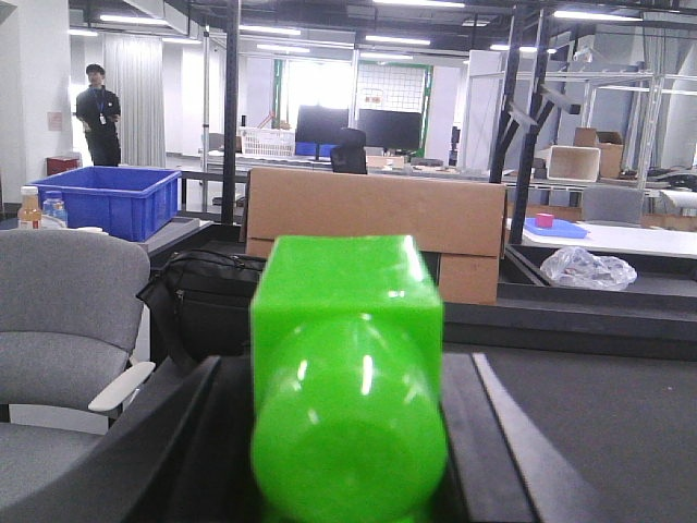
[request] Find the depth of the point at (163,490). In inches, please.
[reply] About 2.9 inches from the camera.
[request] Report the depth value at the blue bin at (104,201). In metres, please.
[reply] About 1.510 metres.
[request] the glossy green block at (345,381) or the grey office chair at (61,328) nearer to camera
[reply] It looks like the glossy green block is nearer.
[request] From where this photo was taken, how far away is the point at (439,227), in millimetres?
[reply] Roughly 948 millimetres from the viewpoint.
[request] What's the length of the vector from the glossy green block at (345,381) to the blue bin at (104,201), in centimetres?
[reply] Straight line: 157.7 centimetres.
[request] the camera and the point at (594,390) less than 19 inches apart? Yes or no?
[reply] no
